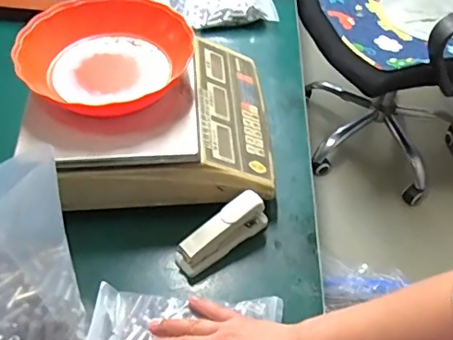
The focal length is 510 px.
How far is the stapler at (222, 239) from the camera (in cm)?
61.0
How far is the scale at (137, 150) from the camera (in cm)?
67.2
